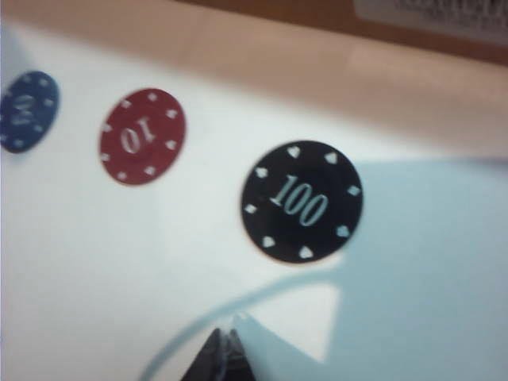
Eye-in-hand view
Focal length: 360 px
Query: How far up or down in the gripper frame must the TCP shift to be aligned with the black chip at pixel x=302, y=198?
Result: up by 2.1 cm
Query: Robot self-check: advance 2 cm in gripper direction; still short of the black chip at pixel x=302, y=198? Reply YES or NO.
Result: YES
Query: How far across, left or right, is the black chip at pixel x=302, y=198 from the jaws?
Result: right by 2.2 cm
